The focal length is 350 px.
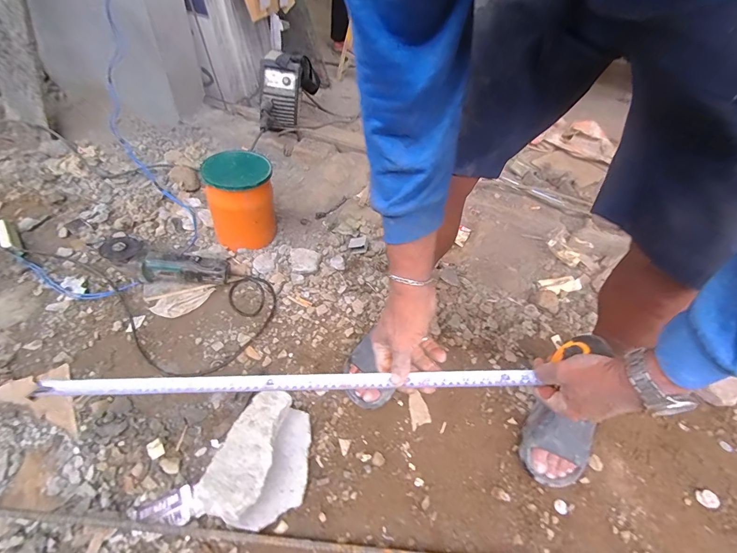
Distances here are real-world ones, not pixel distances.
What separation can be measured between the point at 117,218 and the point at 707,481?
61.93 inches

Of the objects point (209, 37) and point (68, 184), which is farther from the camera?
point (209, 37)

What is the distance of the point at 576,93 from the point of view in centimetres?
45.5

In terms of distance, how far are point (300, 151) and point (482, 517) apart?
4.016 ft

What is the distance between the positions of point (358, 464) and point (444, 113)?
0.604 metres

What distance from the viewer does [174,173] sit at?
116.2 centimetres

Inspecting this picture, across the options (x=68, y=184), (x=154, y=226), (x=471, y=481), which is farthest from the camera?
(x=68, y=184)

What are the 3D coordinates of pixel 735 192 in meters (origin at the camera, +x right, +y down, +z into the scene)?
(0.360, -0.082, 0.347)

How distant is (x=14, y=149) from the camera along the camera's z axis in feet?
4.015

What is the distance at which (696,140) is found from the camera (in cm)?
35.6

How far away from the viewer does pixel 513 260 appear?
1.057m

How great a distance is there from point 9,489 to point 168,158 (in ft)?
3.359

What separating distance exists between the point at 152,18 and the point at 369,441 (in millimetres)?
1478

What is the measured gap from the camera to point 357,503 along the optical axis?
609 mm

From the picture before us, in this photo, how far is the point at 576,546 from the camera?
59.8 centimetres

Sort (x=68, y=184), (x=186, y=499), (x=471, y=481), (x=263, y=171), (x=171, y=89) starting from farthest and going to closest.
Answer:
(x=171, y=89) → (x=68, y=184) → (x=263, y=171) → (x=471, y=481) → (x=186, y=499)

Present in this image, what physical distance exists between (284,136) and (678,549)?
151.3 cm

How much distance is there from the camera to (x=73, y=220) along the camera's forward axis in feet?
3.295

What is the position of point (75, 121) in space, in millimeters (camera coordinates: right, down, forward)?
(-1110, -585, 1336)

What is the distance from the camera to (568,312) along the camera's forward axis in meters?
0.959

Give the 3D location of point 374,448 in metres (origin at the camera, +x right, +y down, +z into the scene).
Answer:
(0.011, 0.330, 0.677)

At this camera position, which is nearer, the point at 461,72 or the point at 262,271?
the point at 461,72
